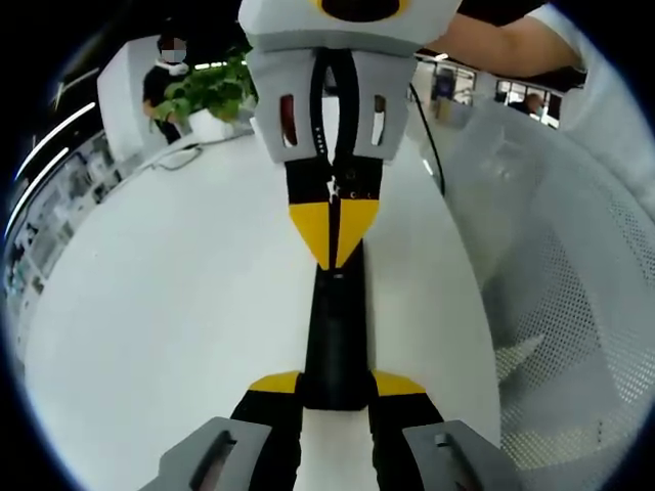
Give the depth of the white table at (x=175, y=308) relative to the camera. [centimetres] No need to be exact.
It's about 16 centimetres away.
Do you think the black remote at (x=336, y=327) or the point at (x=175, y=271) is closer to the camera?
The black remote at (x=336, y=327) is closer.
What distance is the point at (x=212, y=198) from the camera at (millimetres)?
276 millimetres, roughly.
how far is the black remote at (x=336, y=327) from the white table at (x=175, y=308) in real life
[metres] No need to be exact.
It comes to 0.15 metres.
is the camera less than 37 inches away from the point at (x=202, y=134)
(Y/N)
Y
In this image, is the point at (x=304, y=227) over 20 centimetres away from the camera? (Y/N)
N
